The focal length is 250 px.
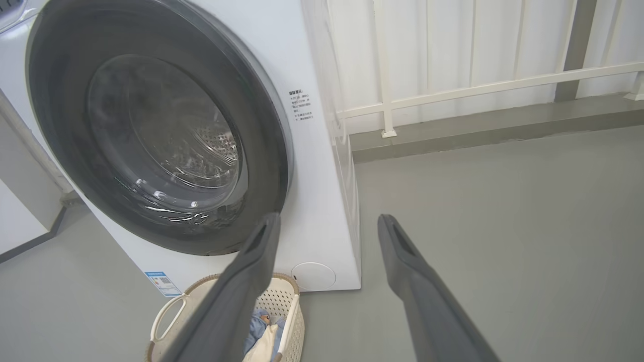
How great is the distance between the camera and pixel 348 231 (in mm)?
518

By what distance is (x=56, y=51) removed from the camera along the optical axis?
35.1cm

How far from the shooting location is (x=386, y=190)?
1011mm

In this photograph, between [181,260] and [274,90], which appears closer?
[274,90]

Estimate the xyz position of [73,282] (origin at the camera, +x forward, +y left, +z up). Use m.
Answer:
(0.949, 0.986, -0.323)

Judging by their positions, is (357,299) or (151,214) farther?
(357,299)

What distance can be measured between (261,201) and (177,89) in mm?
239

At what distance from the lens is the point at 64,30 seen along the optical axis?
0.331 meters

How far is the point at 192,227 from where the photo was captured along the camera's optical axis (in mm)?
524

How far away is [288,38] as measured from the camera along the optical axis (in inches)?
13.37

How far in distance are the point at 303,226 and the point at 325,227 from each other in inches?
1.88

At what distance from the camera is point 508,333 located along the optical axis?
47.5 centimetres

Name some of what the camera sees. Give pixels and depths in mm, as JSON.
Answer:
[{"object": "low kerb", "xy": [502, 128], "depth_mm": 1091}, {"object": "door", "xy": [155, 126], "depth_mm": 483}]

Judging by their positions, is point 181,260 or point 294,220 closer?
point 294,220

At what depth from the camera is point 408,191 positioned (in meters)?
0.969

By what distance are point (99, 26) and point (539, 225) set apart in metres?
1.033

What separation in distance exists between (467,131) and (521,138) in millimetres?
236

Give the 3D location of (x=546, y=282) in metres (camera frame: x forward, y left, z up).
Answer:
(0.540, -0.510, -0.183)
